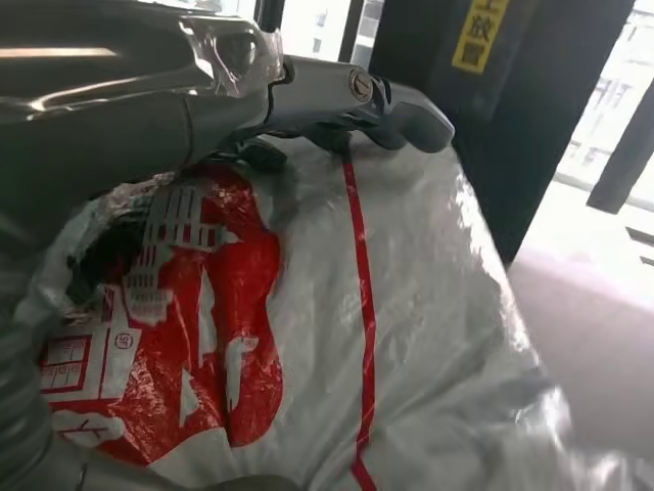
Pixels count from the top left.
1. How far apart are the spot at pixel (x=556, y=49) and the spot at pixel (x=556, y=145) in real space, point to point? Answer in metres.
0.059 metres
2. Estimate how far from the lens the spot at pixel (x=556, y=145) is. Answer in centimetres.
28.9 centimetres
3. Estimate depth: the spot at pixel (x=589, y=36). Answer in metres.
0.260 metres
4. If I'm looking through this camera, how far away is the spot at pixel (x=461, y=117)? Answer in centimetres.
30.9 centimetres
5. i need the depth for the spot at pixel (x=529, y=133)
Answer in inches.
11.6 inches
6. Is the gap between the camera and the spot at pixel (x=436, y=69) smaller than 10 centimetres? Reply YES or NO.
NO
